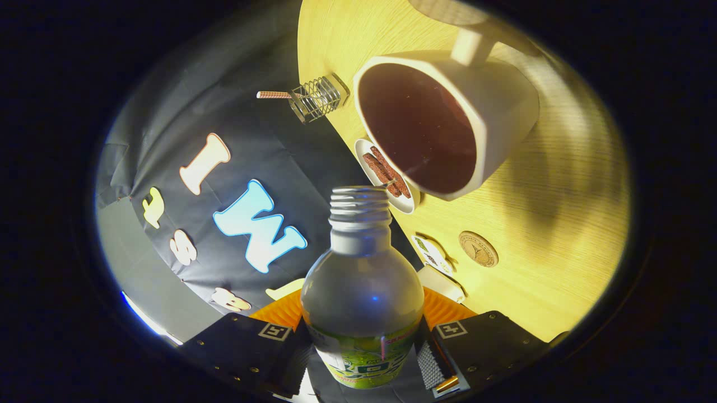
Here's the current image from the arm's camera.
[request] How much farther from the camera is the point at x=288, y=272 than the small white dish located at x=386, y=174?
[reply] Just about 10.9 inches.
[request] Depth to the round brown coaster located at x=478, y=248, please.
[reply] 11.0 inches, roughly.
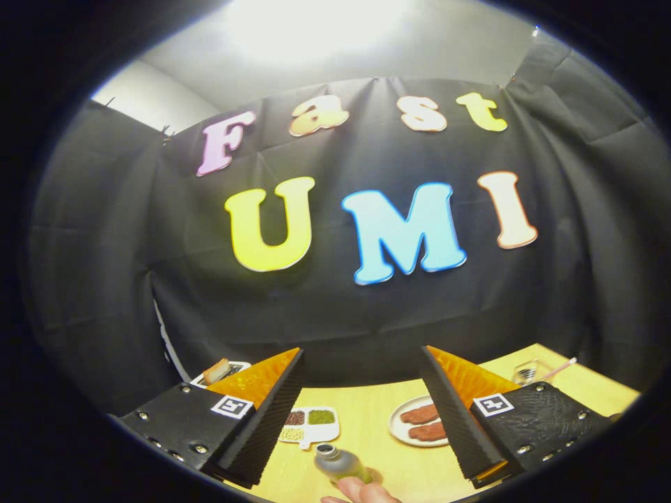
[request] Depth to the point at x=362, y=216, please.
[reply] 26.2 inches, roughly.
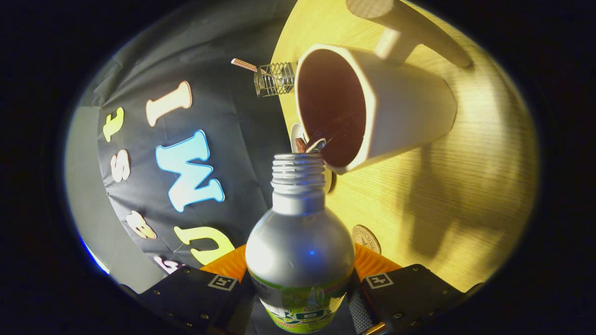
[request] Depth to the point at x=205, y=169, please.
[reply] 24.7 inches, roughly.
